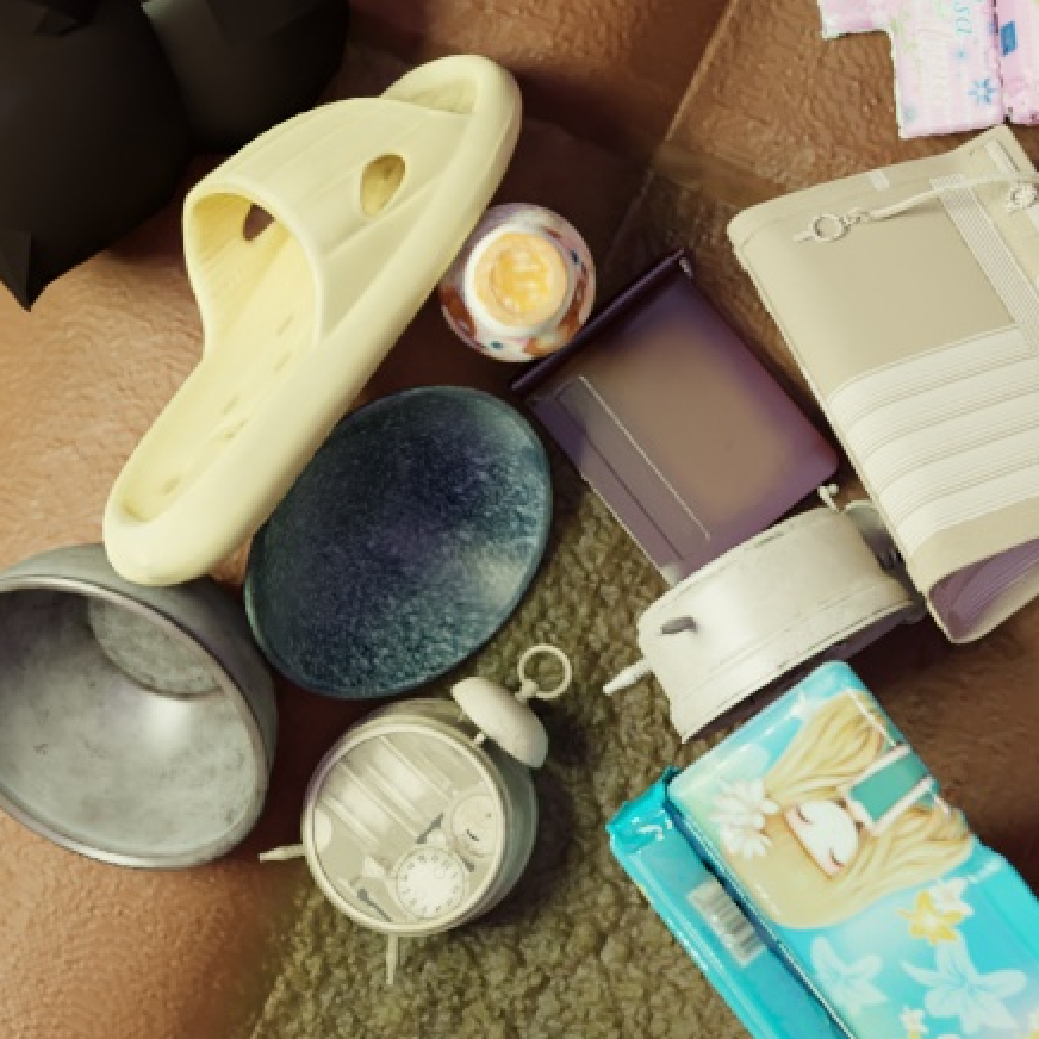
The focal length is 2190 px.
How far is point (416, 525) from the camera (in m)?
0.848
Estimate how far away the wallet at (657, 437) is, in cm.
89.6
